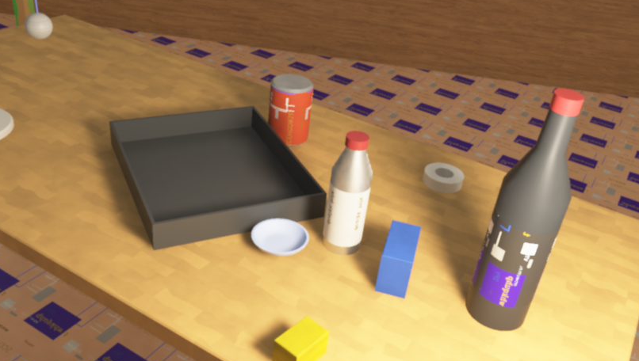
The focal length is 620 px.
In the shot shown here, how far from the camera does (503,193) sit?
2.295ft

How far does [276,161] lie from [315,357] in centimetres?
43.1

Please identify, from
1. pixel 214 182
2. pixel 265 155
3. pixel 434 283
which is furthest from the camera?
pixel 265 155

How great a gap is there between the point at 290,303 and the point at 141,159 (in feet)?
1.298

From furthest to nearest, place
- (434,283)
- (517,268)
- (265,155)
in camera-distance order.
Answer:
(265,155), (434,283), (517,268)

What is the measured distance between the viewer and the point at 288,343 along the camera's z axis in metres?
0.667

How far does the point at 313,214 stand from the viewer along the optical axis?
92.0 cm

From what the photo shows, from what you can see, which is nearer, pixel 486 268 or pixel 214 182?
pixel 486 268

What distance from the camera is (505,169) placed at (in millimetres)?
2784

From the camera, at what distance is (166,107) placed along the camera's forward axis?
3.885 ft

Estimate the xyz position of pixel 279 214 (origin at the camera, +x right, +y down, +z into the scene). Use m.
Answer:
(-0.057, 0.049, 0.891)

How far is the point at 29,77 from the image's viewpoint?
1232 mm

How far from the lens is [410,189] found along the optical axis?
1.025m

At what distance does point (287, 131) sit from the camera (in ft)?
3.552

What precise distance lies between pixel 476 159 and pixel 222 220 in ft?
7.078

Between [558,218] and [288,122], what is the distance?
0.522m

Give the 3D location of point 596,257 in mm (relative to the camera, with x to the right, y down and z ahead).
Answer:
(408, 114, 918)

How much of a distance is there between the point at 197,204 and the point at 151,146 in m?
0.190

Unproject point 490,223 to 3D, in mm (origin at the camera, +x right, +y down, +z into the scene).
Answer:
(201, 51, 733)

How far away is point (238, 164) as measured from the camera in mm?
1029

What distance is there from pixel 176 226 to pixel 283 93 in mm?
332
